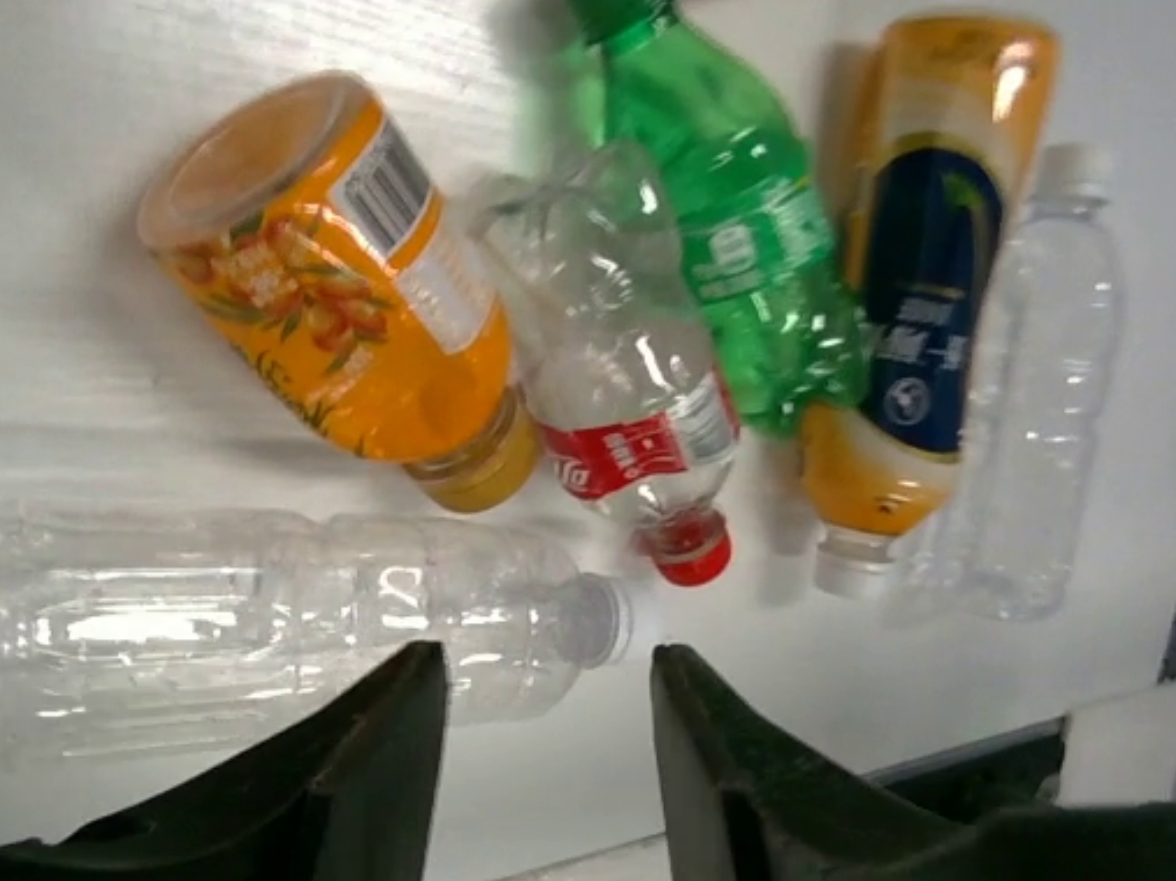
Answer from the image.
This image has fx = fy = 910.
(1) Does a tool sliding straight from the orange bottle @ column 298, row 221 to the green bottle @ column 782, row 314 move toward the image's left edge?
(A) yes (B) no
Solution: B
(2) Nudge the orange bottle @ column 298, row 221 a little rightward in the picture: are the green bottle @ column 782, row 314 and the orange bottle @ column 298, row 221 then closer together or further apart?
(A) further apart (B) closer together
Solution: B
(3) If a torch held at the camera lights two identical objects, which ends up lit more weakly, the orange bottle @ column 298, row 221 or the green bottle @ column 782, row 314?
(A) the orange bottle (B) the green bottle
Solution: B
(4) When painting this scene from back to front, would the green bottle @ column 782, row 314 be painted after the orange bottle @ column 298, row 221?
(A) no (B) yes
Solution: A
